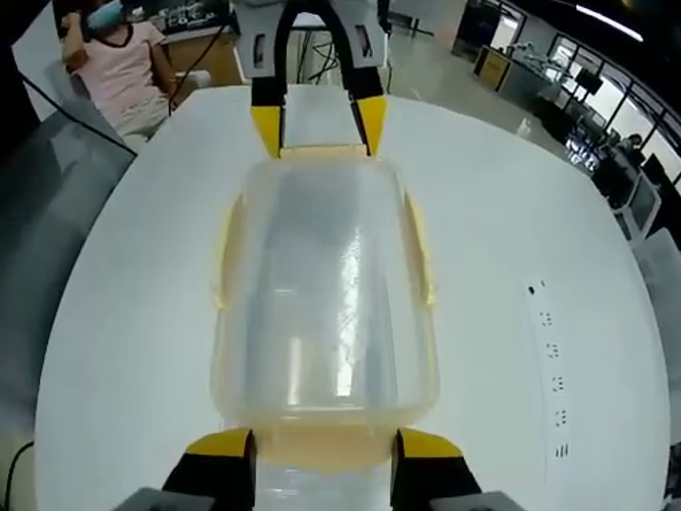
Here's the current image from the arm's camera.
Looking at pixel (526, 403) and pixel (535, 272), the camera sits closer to pixel (526, 403).
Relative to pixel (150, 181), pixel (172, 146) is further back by five centimetres.
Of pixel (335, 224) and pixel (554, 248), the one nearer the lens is pixel (335, 224).
